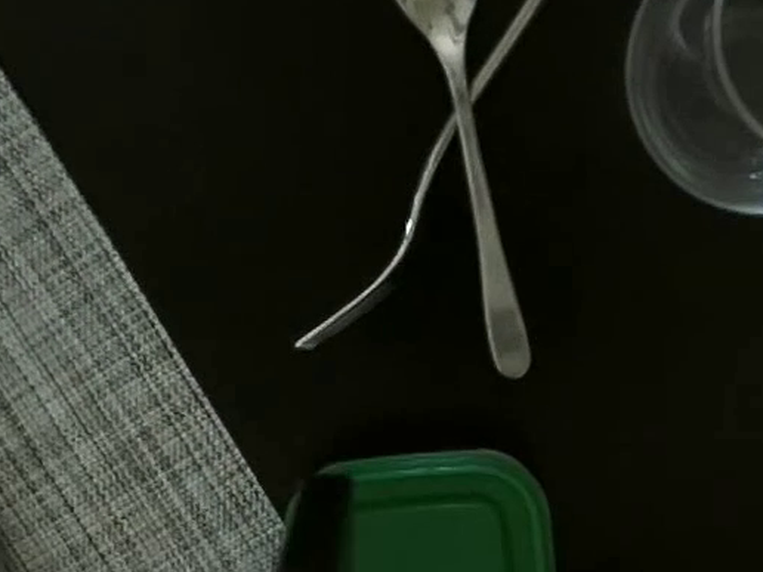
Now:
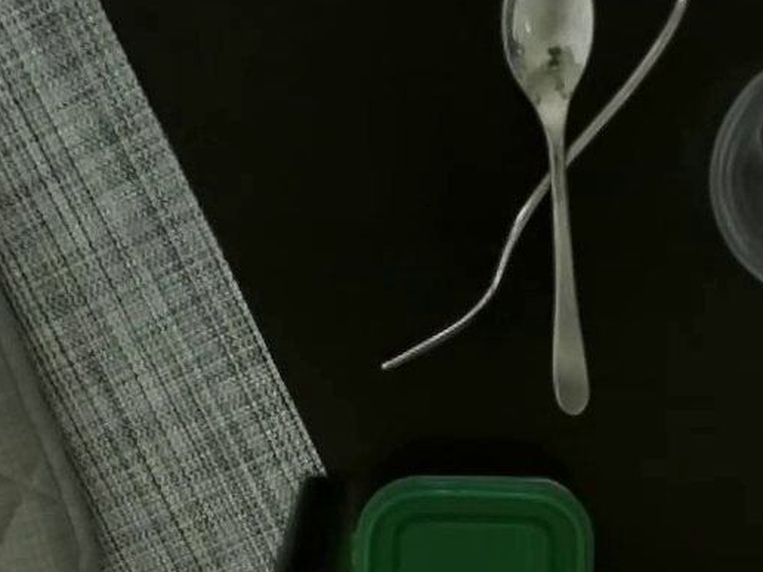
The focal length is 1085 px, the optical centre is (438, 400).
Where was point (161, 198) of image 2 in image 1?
[38, 190]
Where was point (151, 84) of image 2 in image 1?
[13, 67]
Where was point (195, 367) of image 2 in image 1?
[96, 371]
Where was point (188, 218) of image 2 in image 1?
[69, 208]
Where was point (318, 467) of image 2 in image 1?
[243, 468]
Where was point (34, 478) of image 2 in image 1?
out of view
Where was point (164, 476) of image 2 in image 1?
[77, 496]
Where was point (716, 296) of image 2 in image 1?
[657, 229]
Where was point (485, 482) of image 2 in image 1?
[420, 460]
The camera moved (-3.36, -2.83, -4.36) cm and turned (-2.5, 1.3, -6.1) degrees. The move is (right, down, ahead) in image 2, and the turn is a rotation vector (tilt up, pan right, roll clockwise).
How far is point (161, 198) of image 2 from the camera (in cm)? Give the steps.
Match in image 1: (38, 190)
Lens distortion: small
With the camera's turn undone = (38, 190) rotated by (2.5, -1.3, 6.1) degrees = (33, 95)
Parallax in x = 33 - 161 = -128 px
Pixels from centre = 33 - 438 = -405 px
Depth = (focal length * move right - pixels from centre * move ahead) / parallax = (1085 * (-3.36) - (-405) * (-4.36)) / (-128) = (-3645.6 - 1765.8) / (-128) = -5411.4 / (-128) = 42.3 cm
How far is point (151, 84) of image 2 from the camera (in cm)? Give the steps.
Match in image 1: (13, 67)
Lens distortion: small
With the camera's turn undone = (13, 67) rotated by (2.5, -1.3, 6.1) degrees = (19, -35)
Parallax in x = 19 - 151 = -132 px
Pixels from centre = 19 - 438 = -419 px
Depth = (focal length * move right - pixels from centre * move ahead) / parallax = (1085 * (-3.36) - (-419) * (-4.36)) / (-132) = (-3645.6 - 1826.84) / (-132) = -5472.44 / (-132) = 41.5 cm
